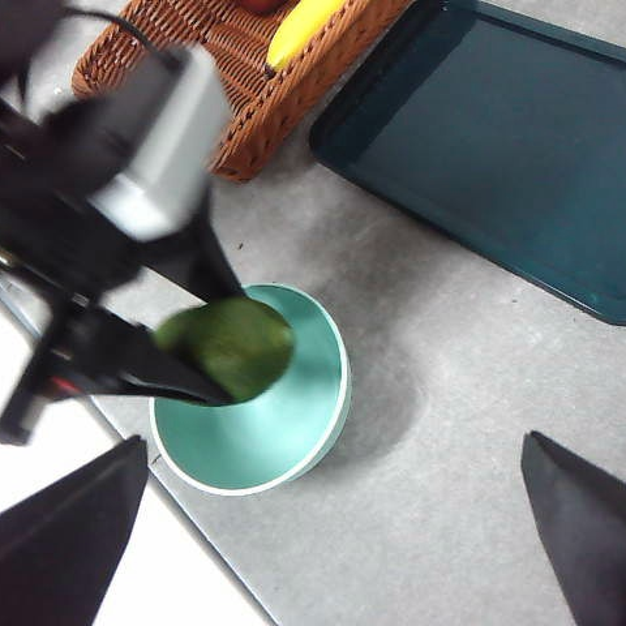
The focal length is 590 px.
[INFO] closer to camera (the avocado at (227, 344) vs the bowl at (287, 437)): avocado
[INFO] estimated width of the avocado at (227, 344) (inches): 2.2
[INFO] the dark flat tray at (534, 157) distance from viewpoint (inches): 14.8
